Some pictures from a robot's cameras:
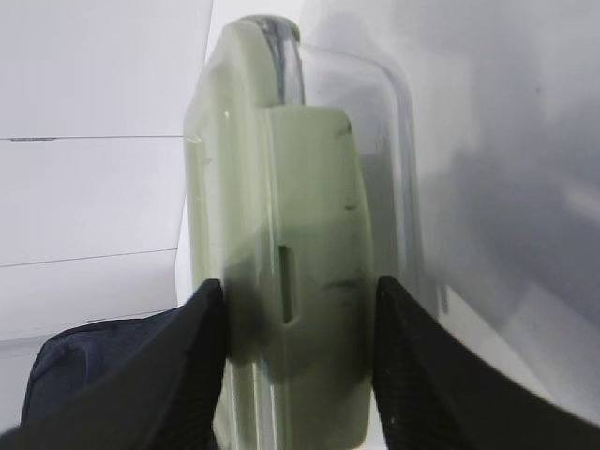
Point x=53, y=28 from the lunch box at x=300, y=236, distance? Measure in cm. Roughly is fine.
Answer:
45 centimetres
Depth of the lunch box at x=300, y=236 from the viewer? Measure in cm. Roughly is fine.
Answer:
9 centimetres
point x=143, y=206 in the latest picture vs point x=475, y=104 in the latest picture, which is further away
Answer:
Point x=143, y=206 in the latest picture
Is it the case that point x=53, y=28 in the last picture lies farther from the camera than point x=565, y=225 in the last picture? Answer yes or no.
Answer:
Yes
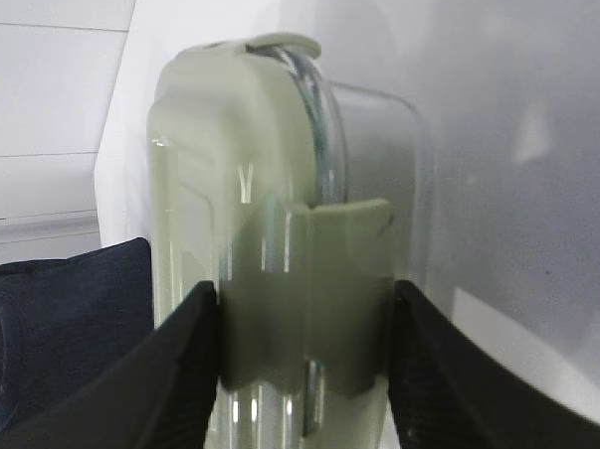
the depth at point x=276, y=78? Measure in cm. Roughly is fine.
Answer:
10 centimetres
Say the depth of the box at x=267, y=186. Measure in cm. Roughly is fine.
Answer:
10 centimetres
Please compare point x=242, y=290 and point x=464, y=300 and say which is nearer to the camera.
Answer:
Point x=242, y=290
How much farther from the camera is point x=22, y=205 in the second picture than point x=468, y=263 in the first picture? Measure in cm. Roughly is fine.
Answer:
91 centimetres
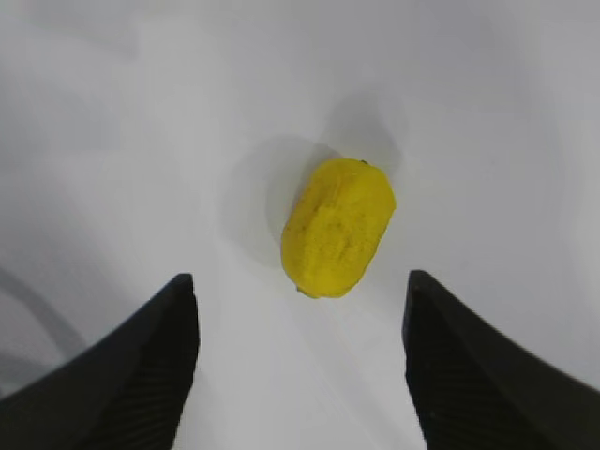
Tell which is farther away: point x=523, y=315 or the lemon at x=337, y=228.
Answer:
Point x=523, y=315
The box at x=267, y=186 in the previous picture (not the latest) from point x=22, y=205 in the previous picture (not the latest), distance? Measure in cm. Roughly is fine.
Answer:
111 centimetres
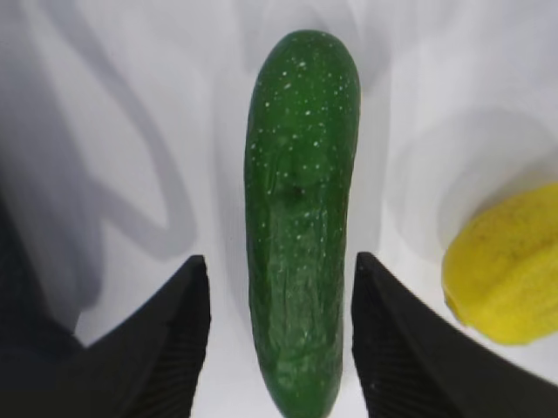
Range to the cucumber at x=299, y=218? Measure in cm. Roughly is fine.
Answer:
18 centimetres
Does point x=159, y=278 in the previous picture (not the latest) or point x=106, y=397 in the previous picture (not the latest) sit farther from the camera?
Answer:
Point x=159, y=278 in the previous picture (not the latest)
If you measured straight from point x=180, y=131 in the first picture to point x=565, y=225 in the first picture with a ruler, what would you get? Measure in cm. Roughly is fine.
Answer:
56 centimetres
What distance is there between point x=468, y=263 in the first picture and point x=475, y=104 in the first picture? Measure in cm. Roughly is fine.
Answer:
4 centimetres
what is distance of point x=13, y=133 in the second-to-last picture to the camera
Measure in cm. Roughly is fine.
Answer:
24 centimetres
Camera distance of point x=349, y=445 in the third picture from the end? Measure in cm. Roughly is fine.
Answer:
11 centimetres
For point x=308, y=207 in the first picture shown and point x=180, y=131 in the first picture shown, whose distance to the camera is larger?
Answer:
Point x=180, y=131 in the first picture shown
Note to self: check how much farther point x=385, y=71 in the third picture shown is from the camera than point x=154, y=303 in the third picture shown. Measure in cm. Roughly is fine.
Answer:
14 centimetres
